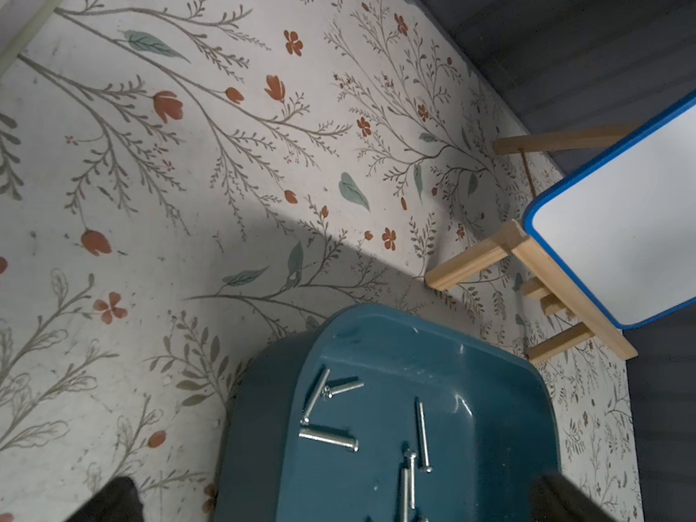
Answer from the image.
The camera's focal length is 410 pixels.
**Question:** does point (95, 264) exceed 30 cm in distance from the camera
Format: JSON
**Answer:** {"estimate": false}

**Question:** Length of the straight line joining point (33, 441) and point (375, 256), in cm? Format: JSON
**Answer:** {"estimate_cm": 20.7}

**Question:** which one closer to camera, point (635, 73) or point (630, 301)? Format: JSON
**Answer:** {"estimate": "point (630, 301)"}

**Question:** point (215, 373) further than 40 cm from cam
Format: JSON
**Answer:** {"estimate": false}

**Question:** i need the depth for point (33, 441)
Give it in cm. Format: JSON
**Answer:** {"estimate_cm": 14.1}

